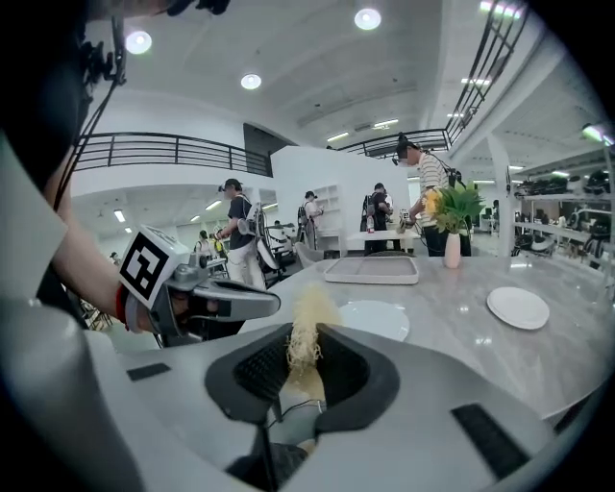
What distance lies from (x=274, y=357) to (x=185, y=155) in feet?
13.76

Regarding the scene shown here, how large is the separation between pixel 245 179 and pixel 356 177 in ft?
9.57

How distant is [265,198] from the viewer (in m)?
4.37

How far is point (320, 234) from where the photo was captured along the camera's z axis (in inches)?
148.66

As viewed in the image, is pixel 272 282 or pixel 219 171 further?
pixel 219 171

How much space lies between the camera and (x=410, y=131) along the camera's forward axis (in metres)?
3.51

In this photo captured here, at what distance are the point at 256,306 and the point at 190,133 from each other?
4566 millimetres

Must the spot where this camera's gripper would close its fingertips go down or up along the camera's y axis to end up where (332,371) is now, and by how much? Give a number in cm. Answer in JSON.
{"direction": "down", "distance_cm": 2.4}

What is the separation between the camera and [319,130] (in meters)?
4.76

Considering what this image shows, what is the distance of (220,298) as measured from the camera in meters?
0.13

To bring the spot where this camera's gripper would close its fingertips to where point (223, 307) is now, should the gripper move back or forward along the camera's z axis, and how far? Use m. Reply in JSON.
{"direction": "forward", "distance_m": 0.028}

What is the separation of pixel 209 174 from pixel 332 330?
403.4cm

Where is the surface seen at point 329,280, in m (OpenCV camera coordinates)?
(0.075, 0.115, 0.500)

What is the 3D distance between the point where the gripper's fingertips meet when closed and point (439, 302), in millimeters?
357

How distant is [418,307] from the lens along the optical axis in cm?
27.0

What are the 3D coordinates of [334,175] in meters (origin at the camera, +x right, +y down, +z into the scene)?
(0.686, -1.827, 3.438)

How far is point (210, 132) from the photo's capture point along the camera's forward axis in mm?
2794

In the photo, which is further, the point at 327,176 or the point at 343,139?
the point at 343,139

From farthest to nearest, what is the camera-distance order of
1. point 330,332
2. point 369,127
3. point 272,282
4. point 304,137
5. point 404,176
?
point 304,137 → point 369,127 → point 404,176 → point 272,282 → point 330,332

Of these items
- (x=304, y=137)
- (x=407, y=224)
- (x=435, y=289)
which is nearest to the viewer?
(x=435, y=289)

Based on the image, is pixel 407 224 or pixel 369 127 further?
pixel 369 127

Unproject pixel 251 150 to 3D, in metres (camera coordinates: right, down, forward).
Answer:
(-1.727, -2.971, 3.812)

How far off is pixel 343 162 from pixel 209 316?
13.075ft

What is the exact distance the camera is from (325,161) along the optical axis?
3483 mm

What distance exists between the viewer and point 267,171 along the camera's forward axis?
4.27 meters

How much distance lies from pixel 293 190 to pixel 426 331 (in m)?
4.23

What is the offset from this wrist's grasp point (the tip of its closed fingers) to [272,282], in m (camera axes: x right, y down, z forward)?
(-0.587, 0.546, 2.265)
